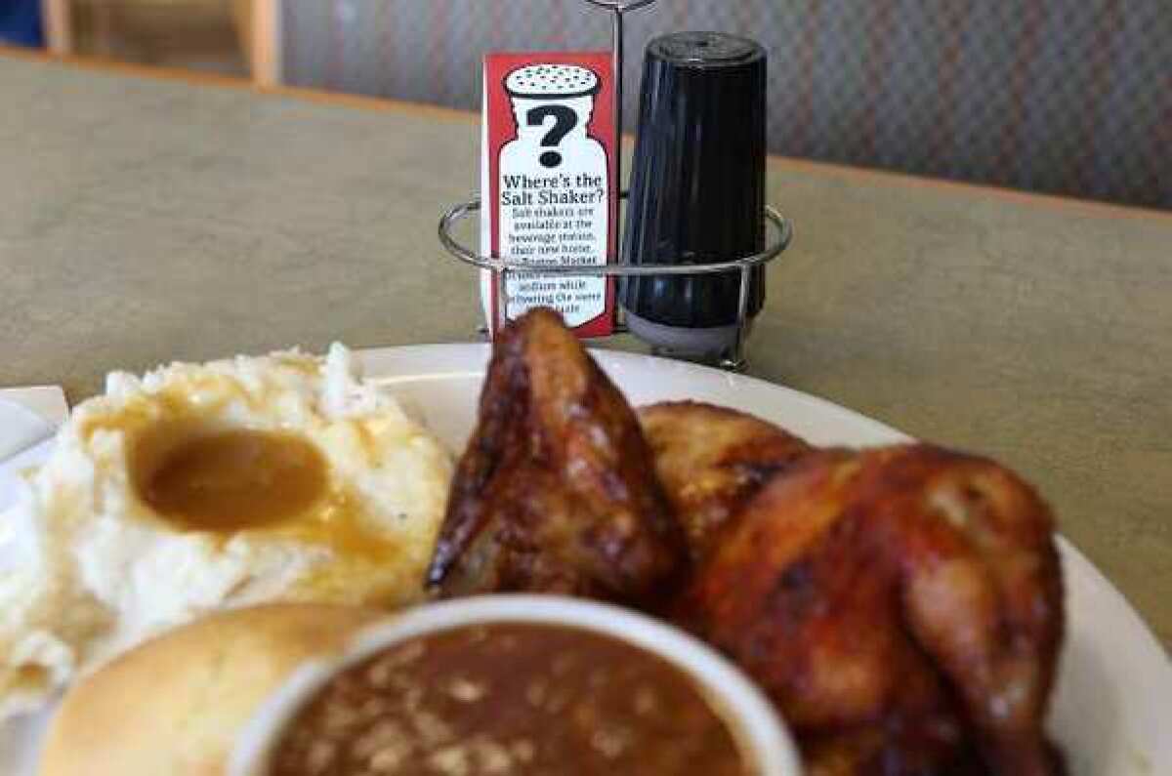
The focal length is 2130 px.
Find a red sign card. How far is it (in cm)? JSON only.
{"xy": [549, 183], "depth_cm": 65.1}
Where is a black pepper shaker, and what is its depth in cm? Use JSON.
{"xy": [696, 190], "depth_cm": 65.1}
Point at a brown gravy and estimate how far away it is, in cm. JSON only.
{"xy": [235, 479], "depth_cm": 58.7}
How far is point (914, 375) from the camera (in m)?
0.71
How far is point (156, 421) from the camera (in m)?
0.59
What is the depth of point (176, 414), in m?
0.60
